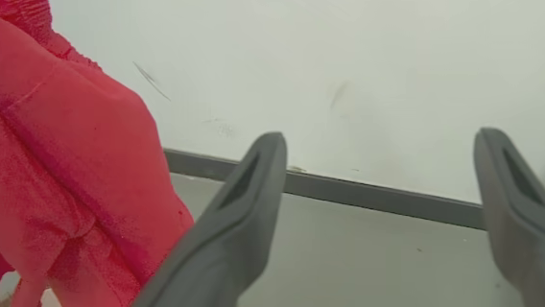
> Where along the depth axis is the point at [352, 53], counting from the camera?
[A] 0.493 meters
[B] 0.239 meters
[A] 0.493 meters
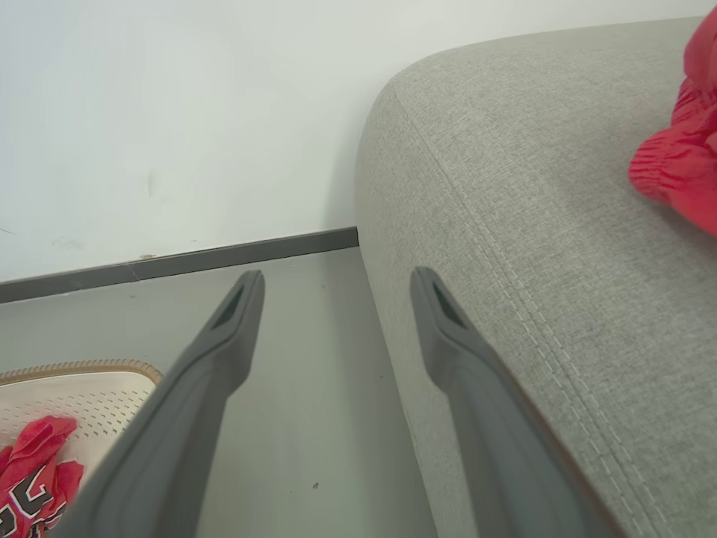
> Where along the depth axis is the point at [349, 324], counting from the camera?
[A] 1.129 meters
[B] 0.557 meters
[B] 0.557 meters
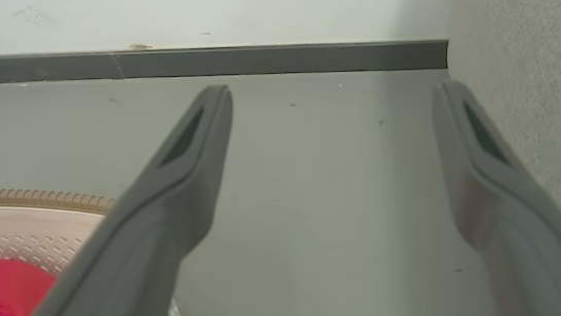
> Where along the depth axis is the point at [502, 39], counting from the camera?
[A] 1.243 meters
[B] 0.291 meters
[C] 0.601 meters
[B] 0.291 meters
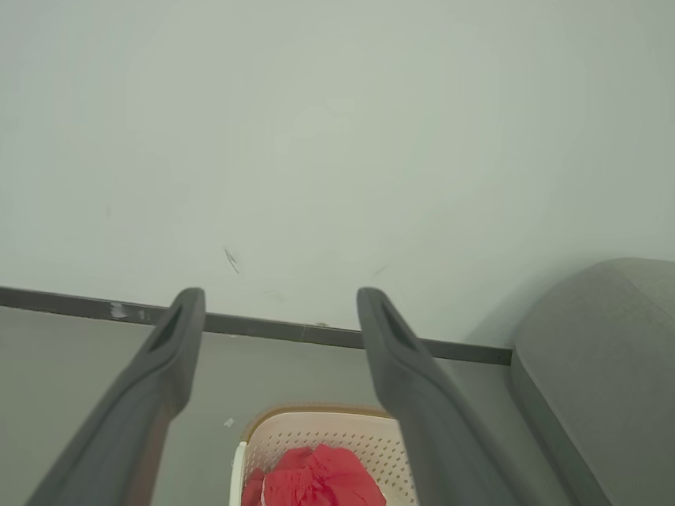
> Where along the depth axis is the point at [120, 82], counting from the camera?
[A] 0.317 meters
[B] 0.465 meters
[B] 0.465 meters
